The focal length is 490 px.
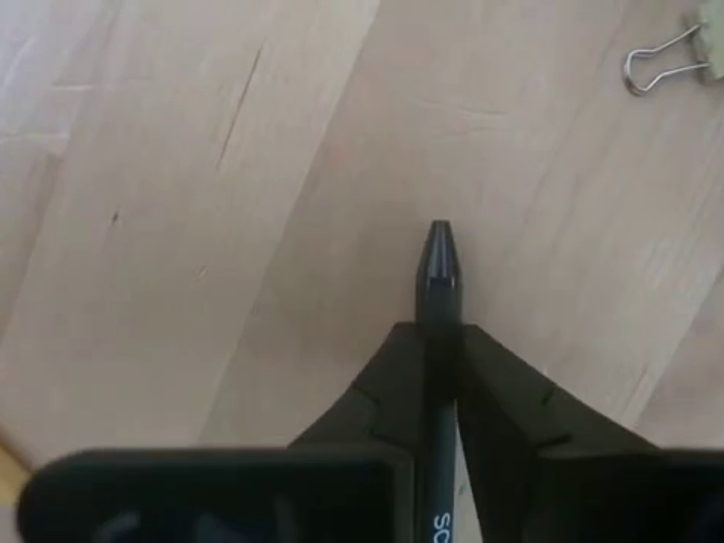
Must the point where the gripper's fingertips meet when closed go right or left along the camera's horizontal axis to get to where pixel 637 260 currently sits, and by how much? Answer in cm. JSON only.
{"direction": "right", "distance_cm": 3.9}

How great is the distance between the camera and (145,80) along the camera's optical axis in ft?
0.28

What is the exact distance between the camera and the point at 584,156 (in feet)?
0.29

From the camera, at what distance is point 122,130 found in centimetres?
8.7

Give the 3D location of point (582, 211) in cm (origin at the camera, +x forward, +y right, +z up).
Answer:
(9.1, 4.2, 1.1)

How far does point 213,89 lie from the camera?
8.6 cm

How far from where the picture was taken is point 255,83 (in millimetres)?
85

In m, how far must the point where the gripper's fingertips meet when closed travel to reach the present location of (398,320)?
0.02

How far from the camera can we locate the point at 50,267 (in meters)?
0.09

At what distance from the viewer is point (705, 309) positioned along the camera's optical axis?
0.10 meters

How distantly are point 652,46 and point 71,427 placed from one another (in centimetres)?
13.2

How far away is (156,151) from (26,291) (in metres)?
0.04

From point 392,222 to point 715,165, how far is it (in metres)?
0.06

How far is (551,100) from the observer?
0.09 metres

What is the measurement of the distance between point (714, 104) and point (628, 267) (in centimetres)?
3.3

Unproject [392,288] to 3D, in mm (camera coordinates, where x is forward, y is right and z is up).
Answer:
(94, 6, -3)

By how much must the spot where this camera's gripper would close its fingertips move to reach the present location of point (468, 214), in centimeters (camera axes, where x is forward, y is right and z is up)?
(-1.8, 0.5, 2.9)

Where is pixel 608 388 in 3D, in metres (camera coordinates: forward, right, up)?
(0.100, 0.051, -0.024)

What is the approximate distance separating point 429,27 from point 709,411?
0.317 ft

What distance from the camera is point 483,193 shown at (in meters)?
0.09

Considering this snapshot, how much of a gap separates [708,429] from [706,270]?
3.6cm
